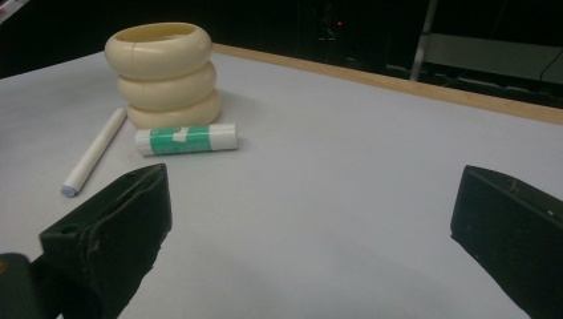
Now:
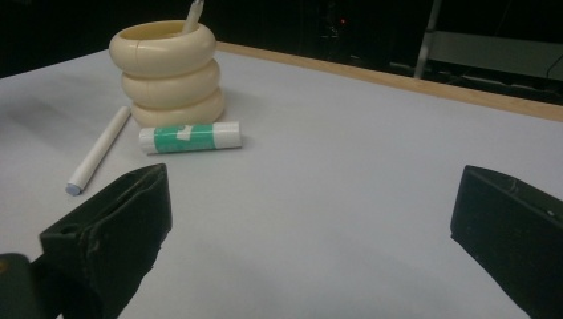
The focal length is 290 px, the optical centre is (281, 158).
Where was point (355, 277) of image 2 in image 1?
[350, 278]
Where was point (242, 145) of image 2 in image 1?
[238, 147]
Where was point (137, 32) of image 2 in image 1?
[133, 34]
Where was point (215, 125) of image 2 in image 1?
[211, 127]
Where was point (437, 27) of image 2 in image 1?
[433, 29]
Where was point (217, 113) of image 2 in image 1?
[213, 115]
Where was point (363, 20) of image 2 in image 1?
[359, 23]
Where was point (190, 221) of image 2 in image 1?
[186, 223]
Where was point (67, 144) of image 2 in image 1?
[62, 146]
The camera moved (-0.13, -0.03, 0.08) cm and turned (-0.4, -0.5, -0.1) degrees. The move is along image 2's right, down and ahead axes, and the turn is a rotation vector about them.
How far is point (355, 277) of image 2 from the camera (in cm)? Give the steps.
Same point in image 1: (350, 278)
Lens distortion: small
With the camera's turn undone = (350, 278) rotated by (0.4, 0.5, 0.1) degrees = (352, 276)
Disparity in x = 352 - 355 = -3 px, too small to triangulate
Depth: about 18.0 cm
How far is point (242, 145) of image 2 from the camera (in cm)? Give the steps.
Same point in image 1: (238, 147)
Lens distortion: small
With the camera's turn undone = (238, 147) rotated by (0.4, 0.5, 0.1) degrees = (241, 145)
Disparity in x = 241 - 242 = -1 px, too small to triangulate
Depth: about 29.6 cm
